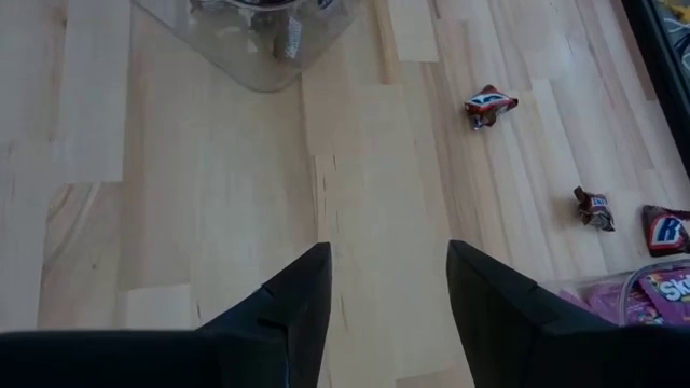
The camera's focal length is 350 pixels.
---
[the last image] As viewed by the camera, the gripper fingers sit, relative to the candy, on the left.
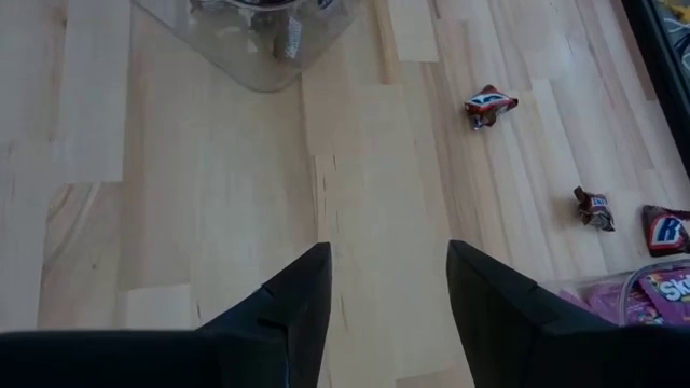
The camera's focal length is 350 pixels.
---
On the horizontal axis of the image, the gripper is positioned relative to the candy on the left.
